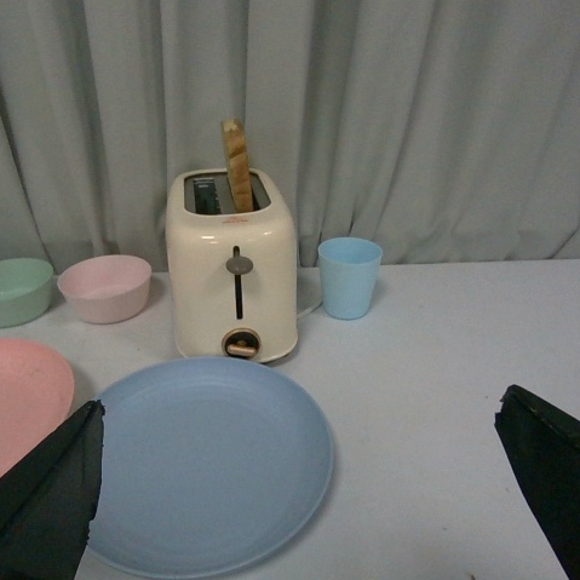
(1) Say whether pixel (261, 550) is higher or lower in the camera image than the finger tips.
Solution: lower
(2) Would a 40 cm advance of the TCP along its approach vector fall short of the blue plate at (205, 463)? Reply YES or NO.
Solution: NO
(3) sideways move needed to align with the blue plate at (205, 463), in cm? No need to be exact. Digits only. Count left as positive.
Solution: 4
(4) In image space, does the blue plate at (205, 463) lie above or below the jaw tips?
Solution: below
